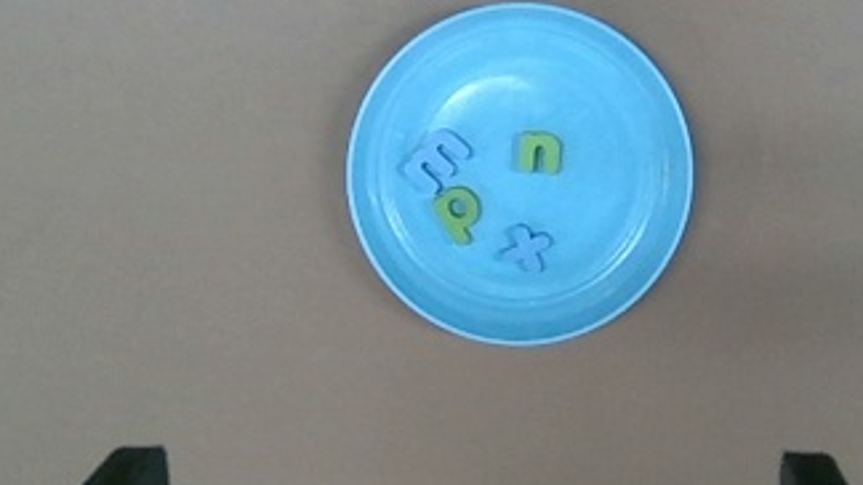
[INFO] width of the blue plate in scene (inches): 7.8
